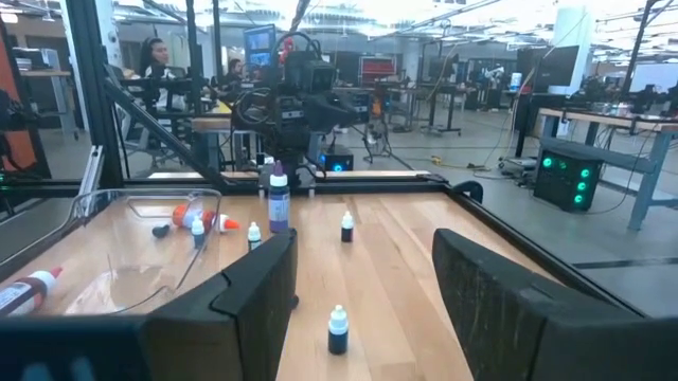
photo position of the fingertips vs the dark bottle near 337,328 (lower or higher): higher
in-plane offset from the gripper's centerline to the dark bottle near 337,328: left by 0.5 inches, down by 7.0 inches
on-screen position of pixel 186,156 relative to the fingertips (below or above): above
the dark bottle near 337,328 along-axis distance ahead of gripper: 6.2 inches
